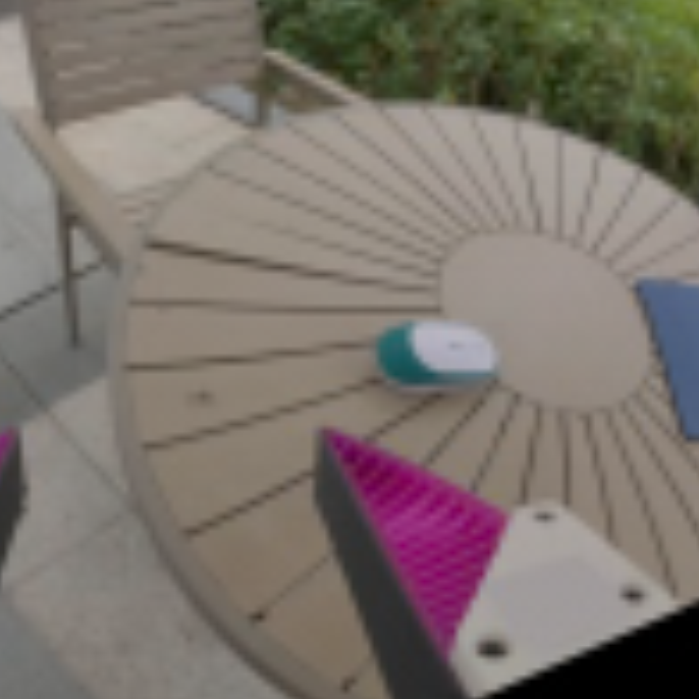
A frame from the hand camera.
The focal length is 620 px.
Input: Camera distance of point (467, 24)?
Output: 187.8 cm.
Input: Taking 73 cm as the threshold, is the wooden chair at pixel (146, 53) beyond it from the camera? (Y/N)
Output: Y.
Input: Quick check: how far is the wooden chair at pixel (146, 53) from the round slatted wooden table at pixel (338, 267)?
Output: 69.5 cm.
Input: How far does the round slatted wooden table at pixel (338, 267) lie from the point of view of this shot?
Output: 56.6 cm.
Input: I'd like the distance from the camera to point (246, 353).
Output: 48.0 cm.
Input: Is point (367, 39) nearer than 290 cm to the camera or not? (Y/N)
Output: Y.
